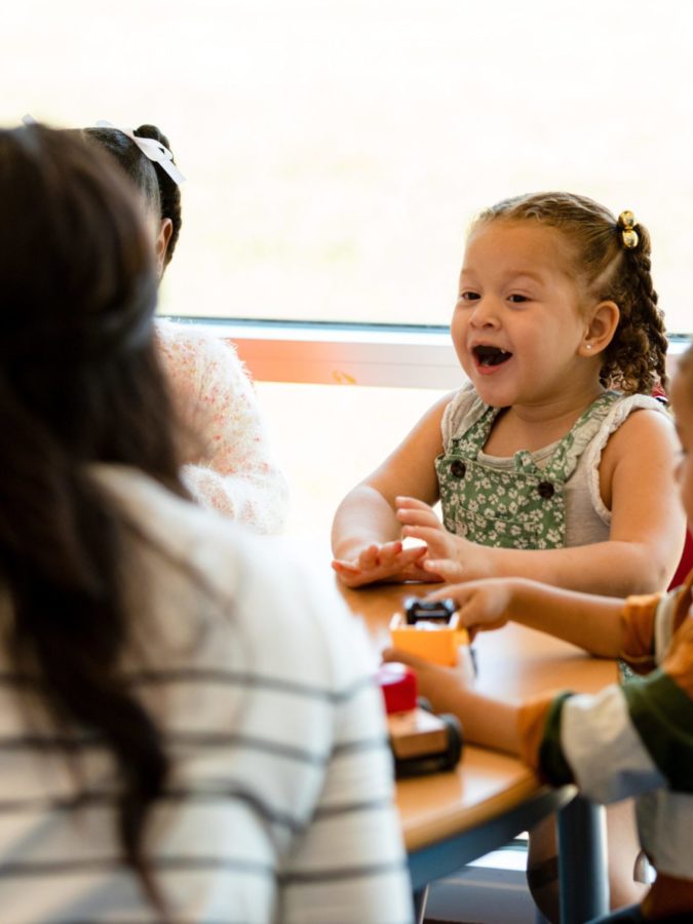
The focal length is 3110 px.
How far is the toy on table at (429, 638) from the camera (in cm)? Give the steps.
Endpoints: (389, 635), (469, 635)
Real span ≈ 7.0 cm
Span in pixels = 469 − 389 = 80 px
Depth = focal length × real span ÷ span in pixels = 3110 × 7.0 ÷ 80 = 272.1 cm
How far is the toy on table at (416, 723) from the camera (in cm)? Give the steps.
Endpoints: (399, 663), (418, 776)
Real span ≈ 9.5 cm
Span in pixels = √((418 − 399)² + (776 − 663)²) = 115 px
Depth = focal length × real span ÷ span in pixels = 3110 × 9.5 ÷ 115 = 256.9 cm
